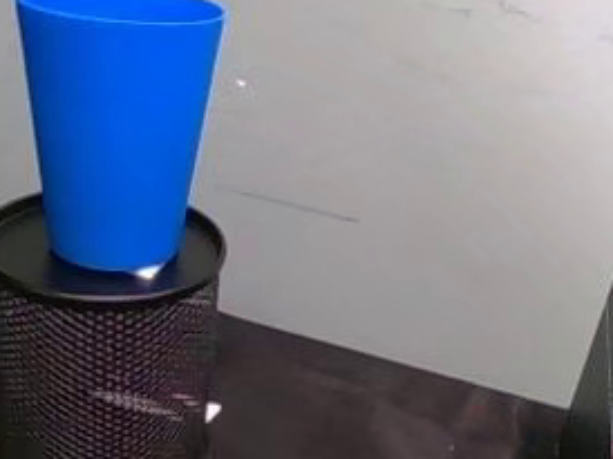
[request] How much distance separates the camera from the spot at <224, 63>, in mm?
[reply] 697 mm
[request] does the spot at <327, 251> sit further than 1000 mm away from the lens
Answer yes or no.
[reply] no
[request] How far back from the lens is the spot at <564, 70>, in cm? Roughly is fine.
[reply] 62 cm
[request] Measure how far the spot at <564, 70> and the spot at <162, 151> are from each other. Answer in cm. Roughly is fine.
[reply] 42 cm
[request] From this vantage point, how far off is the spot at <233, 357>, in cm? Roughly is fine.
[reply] 42 cm
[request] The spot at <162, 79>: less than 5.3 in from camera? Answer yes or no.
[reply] no
